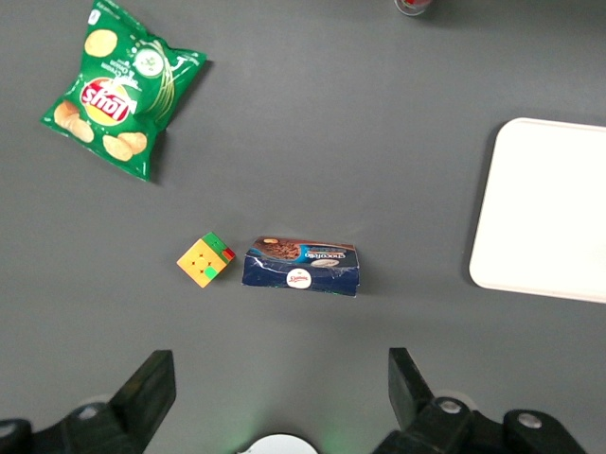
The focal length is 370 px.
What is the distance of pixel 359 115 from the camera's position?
0.504 meters

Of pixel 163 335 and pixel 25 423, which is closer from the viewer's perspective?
pixel 25 423

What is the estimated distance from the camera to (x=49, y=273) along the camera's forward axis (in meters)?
0.574

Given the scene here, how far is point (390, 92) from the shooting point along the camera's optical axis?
494 millimetres

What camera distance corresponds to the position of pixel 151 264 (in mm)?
568

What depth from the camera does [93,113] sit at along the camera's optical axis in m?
0.486

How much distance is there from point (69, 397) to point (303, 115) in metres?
0.612

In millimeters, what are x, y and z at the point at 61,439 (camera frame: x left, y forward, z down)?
(65, 98, 55)

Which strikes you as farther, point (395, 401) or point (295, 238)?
point (295, 238)

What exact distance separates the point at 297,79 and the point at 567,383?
63.3 centimetres

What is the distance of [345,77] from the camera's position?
49.1 centimetres

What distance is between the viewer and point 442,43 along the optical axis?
0.477 metres

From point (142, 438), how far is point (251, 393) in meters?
0.548

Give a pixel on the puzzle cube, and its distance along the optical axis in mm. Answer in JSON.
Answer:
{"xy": [205, 259], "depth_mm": 534}

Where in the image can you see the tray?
[549, 208]

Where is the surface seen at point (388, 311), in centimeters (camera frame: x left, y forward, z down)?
(-13.0, 57.6, 12.5)

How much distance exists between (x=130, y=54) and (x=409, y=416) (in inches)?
20.60

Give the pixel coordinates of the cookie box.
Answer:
(300,267)

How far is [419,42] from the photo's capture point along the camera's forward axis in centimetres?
47.8

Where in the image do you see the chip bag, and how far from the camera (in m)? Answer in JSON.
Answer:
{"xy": [121, 89], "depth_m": 0.476}

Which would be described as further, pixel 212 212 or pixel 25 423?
pixel 212 212
